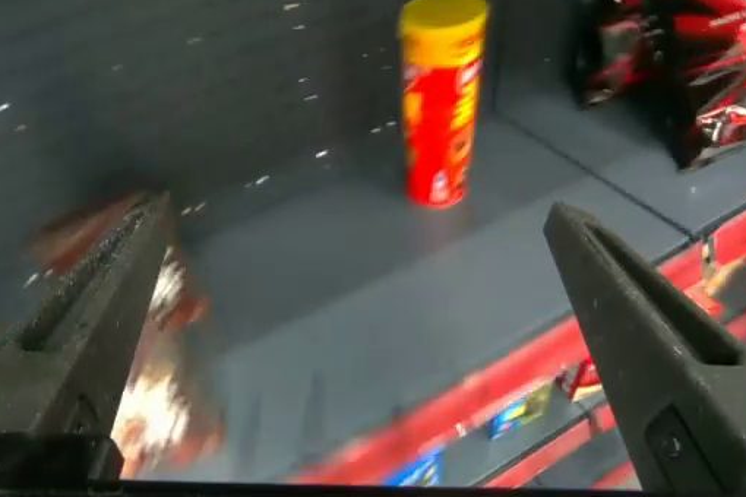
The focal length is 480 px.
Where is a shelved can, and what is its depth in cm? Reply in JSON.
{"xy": [443, 19], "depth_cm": 38.1}
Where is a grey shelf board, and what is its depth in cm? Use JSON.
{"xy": [378, 293], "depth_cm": 45.4}
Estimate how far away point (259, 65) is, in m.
0.44
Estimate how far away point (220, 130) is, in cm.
46.1
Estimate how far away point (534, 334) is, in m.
0.41
